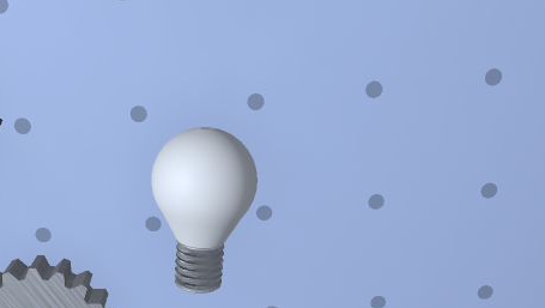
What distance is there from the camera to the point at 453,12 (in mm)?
154

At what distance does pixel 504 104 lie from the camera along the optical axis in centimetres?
16.1

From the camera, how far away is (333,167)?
0.159 meters

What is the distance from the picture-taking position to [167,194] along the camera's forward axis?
0.133 metres

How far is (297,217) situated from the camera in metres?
0.161

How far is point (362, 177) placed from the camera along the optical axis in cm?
16.1

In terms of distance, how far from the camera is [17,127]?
0.481 ft
